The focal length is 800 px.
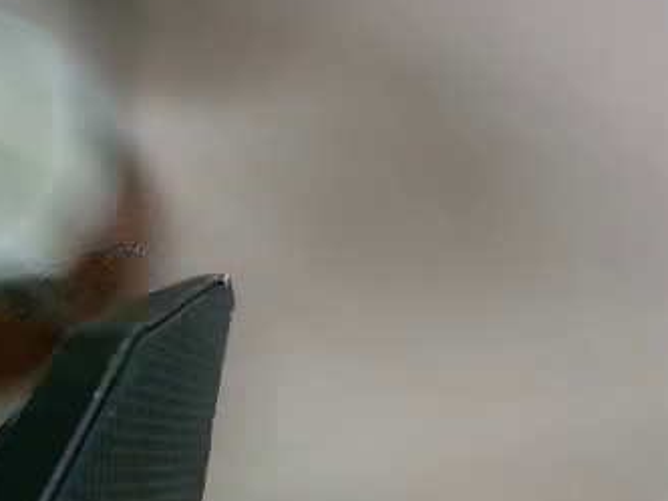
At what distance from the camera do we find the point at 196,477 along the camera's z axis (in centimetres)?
9.1

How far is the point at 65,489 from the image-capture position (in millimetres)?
63

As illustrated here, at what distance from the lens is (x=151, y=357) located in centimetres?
7.8

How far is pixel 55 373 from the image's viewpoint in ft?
0.242

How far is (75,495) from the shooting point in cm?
6.4

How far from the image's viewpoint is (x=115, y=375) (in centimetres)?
7.3
